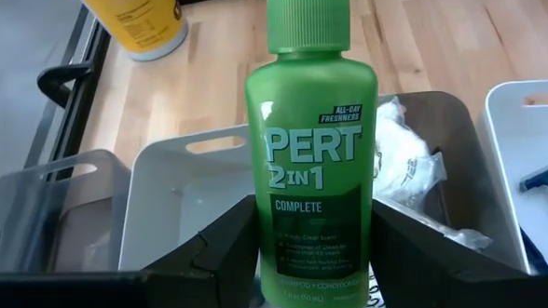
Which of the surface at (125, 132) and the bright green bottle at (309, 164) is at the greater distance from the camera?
surface at (125, 132)
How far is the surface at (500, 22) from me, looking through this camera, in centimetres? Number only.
35.8
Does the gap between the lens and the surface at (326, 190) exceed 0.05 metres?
Yes.
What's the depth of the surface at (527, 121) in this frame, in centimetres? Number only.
26.8
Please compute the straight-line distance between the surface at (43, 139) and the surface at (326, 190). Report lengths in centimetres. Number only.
203.3
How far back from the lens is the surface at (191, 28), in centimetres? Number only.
46.5
